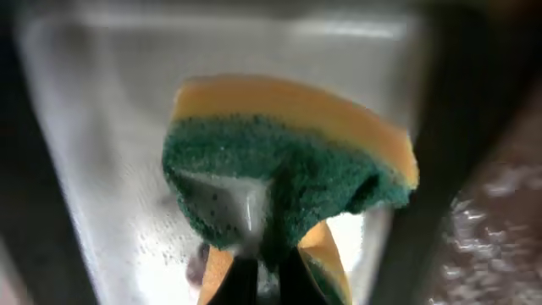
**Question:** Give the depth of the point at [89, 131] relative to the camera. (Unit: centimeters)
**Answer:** 13.3 cm

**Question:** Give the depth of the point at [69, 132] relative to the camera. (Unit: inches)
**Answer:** 5.2 in

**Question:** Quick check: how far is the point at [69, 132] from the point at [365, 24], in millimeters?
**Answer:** 148 mm

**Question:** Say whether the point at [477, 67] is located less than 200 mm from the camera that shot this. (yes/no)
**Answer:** Yes

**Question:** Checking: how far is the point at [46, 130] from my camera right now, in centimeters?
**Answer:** 13.2 cm

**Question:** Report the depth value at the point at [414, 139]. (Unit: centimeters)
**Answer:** 14.4 cm

